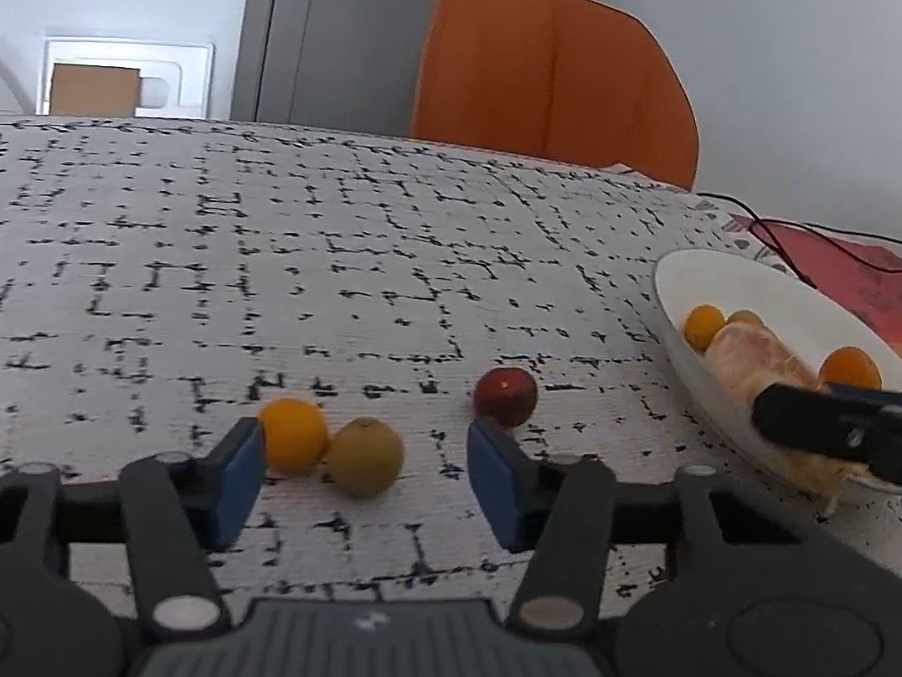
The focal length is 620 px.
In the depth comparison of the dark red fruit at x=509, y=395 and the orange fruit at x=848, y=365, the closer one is the dark red fruit.
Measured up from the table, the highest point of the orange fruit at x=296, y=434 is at 1.9 centimetres.
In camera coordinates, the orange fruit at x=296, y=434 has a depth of 19.4 centimetres.
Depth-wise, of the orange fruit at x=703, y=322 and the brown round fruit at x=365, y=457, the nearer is the brown round fruit.
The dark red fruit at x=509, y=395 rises 2.2 centimetres from the table.
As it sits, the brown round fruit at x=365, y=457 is 2.0 centimetres tall.
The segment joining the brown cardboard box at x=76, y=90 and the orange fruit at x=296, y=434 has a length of 157.0 centimetres.
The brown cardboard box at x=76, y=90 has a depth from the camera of 145.6 centimetres.
